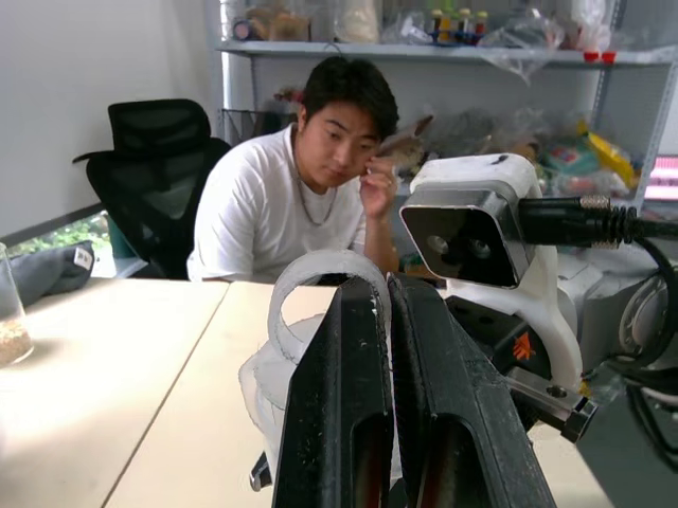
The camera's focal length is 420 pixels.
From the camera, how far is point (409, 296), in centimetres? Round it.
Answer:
8 centimetres
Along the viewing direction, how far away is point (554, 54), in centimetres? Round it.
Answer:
127 centimetres
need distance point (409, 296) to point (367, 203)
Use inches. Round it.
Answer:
32 inches
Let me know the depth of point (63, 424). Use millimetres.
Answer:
369 millimetres
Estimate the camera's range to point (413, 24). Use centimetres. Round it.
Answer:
139 centimetres
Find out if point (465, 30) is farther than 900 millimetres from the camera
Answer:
yes
